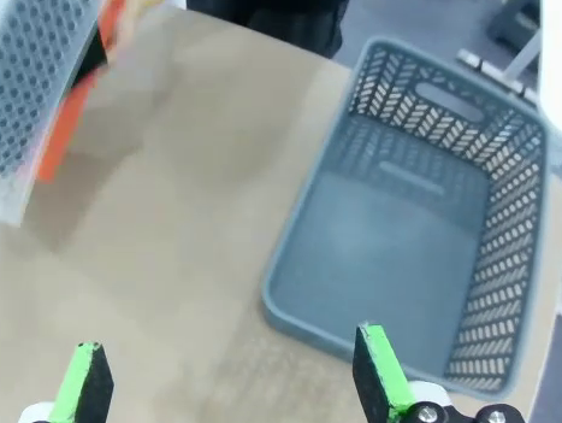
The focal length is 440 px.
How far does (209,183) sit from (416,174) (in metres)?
0.24

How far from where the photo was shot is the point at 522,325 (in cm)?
32.0

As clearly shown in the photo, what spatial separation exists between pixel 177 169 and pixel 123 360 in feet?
0.70

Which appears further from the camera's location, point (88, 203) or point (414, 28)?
point (414, 28)

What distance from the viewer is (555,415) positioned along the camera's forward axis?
1.26 m

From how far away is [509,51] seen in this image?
1892 mm

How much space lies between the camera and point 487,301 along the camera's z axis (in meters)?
0.40

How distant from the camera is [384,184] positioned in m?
0.49

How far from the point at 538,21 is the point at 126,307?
2222 mm

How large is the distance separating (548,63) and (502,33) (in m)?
1.50

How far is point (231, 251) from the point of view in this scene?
1.467 ft

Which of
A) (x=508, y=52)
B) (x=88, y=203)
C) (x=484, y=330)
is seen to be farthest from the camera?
(x=508, y=52)

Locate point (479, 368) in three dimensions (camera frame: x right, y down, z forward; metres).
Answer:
(0.184, 0.140, 0.355)

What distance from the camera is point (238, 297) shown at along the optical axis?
43.0 centimetres

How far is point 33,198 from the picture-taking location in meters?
0.44

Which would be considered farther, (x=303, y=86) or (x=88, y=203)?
(x=303, y=86)

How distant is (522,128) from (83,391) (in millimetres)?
479

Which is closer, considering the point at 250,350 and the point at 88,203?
the point at 250,350

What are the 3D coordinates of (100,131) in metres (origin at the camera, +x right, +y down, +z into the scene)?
(-0.212, -0.096, 0.484)

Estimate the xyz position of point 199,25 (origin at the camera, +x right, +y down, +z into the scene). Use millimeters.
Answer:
(-109, -257, 562)

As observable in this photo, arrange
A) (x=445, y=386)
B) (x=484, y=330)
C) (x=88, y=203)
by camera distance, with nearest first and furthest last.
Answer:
(x=445, y=386) → (x=484, y=330) → (x=88, y=203)

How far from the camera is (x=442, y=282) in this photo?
1.496 ft

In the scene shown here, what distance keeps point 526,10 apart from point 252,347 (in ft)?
7.10
